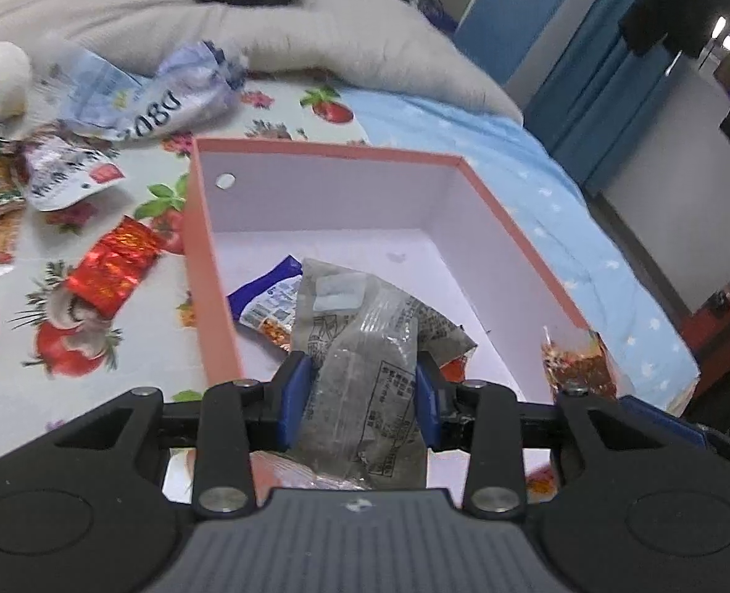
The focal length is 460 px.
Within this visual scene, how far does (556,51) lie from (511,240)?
2126mm

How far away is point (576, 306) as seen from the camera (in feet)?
1.28

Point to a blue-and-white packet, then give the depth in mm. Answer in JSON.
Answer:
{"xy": [269, 299], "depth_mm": 417}

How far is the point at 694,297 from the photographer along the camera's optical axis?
6.018ft

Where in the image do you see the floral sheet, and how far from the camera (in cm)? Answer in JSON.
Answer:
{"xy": [23, 299], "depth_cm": 32.6}

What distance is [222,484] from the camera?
67 millimetres

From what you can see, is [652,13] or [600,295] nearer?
[600,295]

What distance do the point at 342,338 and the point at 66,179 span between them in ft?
1.28

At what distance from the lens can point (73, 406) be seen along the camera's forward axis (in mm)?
296

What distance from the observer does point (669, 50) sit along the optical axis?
1153 millimetres

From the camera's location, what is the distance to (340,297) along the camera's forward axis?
154 millimetres

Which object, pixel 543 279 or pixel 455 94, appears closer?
pixel 543 279

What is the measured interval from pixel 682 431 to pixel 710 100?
7.188 feet

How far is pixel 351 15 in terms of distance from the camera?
0.82m

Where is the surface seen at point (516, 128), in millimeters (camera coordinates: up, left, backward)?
(354, -325, -901)

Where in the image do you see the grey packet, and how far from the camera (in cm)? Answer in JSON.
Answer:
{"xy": [362, 361], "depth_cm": 14.1}

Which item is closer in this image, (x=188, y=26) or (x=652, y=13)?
(x=188, y=26)

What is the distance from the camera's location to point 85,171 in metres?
0.39

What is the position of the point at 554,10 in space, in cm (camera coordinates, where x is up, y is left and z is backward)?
(101.7, -69.4, -133.1)

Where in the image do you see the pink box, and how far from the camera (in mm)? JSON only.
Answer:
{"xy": [510, 244], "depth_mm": 456}

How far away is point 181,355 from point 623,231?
234.6 centimetres

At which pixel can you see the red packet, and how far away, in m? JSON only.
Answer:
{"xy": [115, 271], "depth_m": 0.374}
